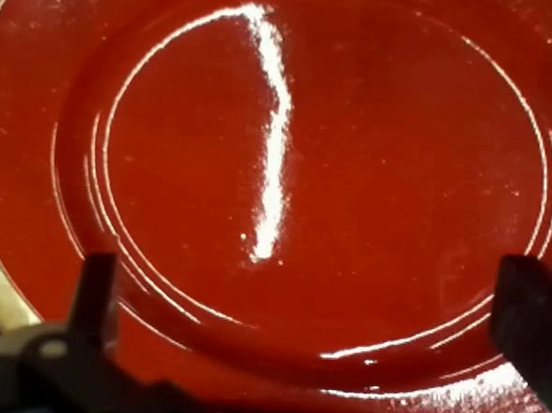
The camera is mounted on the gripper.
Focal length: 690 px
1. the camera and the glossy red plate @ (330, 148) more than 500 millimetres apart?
No.
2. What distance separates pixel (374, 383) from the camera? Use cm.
28.9 centimetres.
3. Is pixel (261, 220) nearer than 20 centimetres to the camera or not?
No.
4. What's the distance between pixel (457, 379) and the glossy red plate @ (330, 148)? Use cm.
10.7 centimetres.
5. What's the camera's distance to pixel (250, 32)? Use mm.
219 millimetres.
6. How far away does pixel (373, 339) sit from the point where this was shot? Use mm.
288 millimetres.
